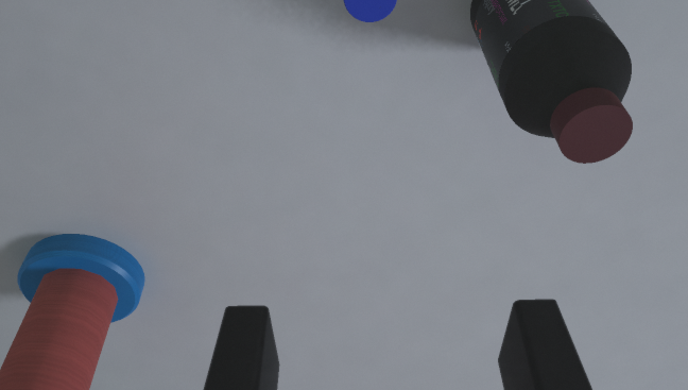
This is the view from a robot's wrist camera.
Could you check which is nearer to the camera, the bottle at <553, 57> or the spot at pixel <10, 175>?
bottle at <553, 57>
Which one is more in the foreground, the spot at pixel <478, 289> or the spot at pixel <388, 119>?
spot at pixel <388, 119>
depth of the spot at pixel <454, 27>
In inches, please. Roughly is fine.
13
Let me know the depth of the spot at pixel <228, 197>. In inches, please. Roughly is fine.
17
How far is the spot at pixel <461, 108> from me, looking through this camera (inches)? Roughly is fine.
15
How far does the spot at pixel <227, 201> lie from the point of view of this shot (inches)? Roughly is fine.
17
